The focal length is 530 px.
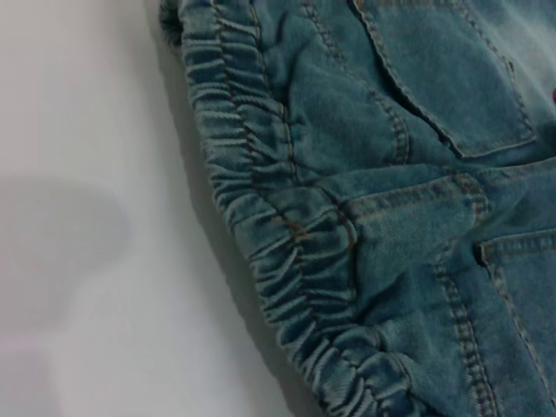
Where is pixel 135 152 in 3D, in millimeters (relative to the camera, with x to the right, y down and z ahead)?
(-58, -25, 226)

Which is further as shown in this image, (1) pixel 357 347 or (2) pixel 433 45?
(2) pixel 433 45

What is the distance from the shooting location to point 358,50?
12.18 inches

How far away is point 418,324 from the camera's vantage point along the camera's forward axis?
0.247 meters

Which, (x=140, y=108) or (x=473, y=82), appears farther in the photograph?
(x=473, y=82)

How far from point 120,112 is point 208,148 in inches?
1.59

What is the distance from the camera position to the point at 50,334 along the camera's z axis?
184 mm

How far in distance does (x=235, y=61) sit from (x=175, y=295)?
0.114 metres

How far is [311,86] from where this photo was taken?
26.3cm

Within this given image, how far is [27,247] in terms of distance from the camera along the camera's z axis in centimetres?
19.1

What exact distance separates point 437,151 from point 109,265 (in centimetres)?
17.9

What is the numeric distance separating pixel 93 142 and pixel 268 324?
0.104 metres

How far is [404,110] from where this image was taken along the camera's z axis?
29.1 cm

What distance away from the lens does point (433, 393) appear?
0.770 feet

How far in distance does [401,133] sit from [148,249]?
0.143 m

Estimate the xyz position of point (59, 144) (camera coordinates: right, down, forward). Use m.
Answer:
(-0.084, -0.026, 0.211)

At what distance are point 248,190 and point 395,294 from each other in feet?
0.275

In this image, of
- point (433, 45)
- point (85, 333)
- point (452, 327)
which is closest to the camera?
point (85, 333)

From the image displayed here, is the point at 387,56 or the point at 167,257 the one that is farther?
the point at 387,56

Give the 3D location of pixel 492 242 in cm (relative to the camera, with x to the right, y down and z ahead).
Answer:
(12.2, 1.8, 29.6)

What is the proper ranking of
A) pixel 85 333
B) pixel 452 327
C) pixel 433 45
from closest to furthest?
pixel 85 333
pixel 452 327
pixel 433 45

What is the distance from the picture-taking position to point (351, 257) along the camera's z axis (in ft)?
0.763

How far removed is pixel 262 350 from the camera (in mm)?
219
